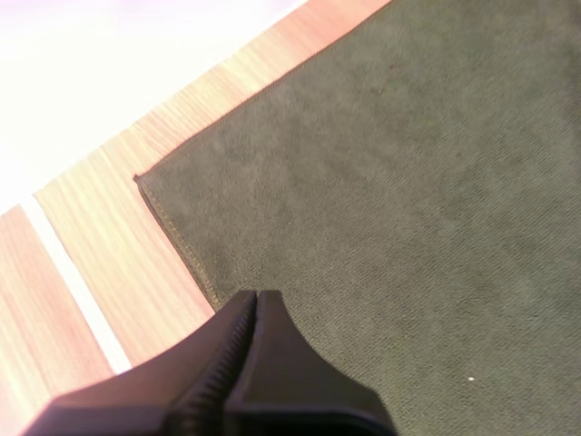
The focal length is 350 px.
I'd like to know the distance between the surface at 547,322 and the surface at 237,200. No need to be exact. roughly 0.23 metres
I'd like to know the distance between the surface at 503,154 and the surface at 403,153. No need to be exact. roughly 0.07 metres
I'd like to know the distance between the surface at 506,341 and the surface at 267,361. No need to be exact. roughly 0.22 metres
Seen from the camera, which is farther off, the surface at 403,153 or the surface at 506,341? the surface at 403,153
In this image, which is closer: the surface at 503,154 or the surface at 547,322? the surface at 547,322
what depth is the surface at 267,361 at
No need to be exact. roughly 0.07 metres
